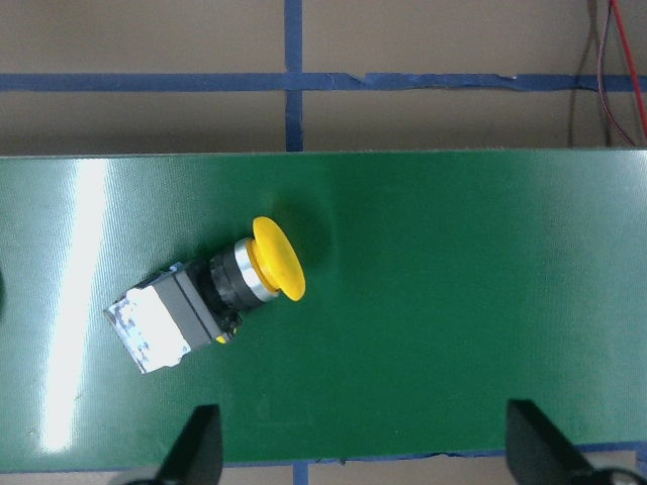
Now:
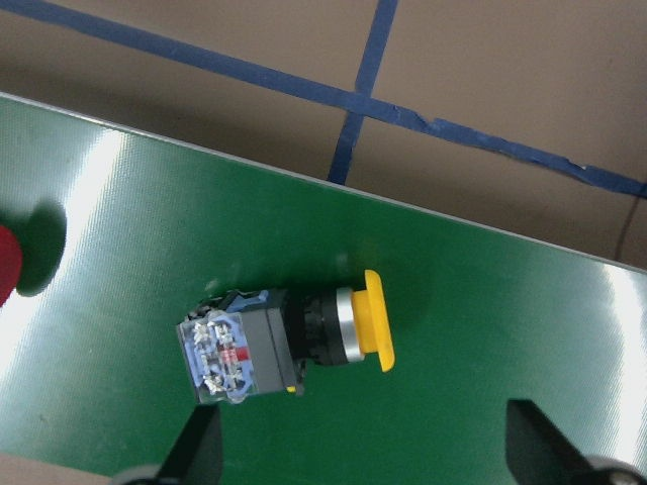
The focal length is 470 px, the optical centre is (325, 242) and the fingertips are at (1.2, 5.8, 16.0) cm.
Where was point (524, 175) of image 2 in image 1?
[461, 100]
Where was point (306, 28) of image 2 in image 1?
[227, 29]
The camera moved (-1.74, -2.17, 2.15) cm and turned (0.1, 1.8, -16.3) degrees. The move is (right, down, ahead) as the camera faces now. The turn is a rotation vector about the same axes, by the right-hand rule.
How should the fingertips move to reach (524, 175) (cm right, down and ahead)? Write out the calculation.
In image 1: (461, 100)
Lens distortion: small
Corrected for the turn = (461, 100) rotated by (-0.1, -1.8, 16.3) degrees = (479, 144)
Disparity in x = 479 - 524 = -45 px
Pixels from centre = 479 - 325 = 154 px
Depth = (focal length * move right - pixels from centre * move ahead) / disparity = (470 * (-1.74) - 154 * 2.15) / (-45) = (-817.8 - 331.1) / (-45) = -1148.9 / (-45) = 25.5 cm
Right of the camera = (x - centre x) * depth / focal length = (524 - 325) * 25.5 / 470 = 10.8 cm
Down from the camera = (y - centre y) * depth / focal length = (175 - 242) * 25.5 / 470 = -3.6 cm
From the fingertips = (right, down, depth) - fingertips = (10.8, -3.6, 25.5) - (1.2, 5.8, 16.0) = (9.6, -9.4, 9.5) cm
Would the fingertips close on that exact spot? no
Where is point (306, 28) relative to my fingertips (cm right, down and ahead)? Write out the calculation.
In image 1: (227, 29)
Lens distortion: small
Corrected for the turn = (227, 29) rotated by (-0.1, -1.8, 16.3) degrees = (276, 8)
Disparity in x = 276 - 306 = -30 px
Pixels from centre = 276 - 325 = -49 px
Depth = (focal length * move right - pixels from centre * move ahead) / disparity = (470 * (-1.74) - (-49) * 2.15) / (-30) = (-817.8 - (-105.35)) / (-30) = -712.45 / (-30) = 23.7 cm
Right of the camera = (x - centre x) * depth / focal length = (306 - 325) * 23.7 / 470 = -1.0 cm
Down from the camera = (y - centre y) * depth / focal length = (28 - 242) * 23.7 / 470 = -10.8 cm
From the fingertips = (right, down, depth) - fingertips = (-1.0, -10.8, 23.7) - (1.2, 5.8, 16.0) = (-2.2, -16.6, 7.7) cm
Would the fingertips close on that exact spot? no
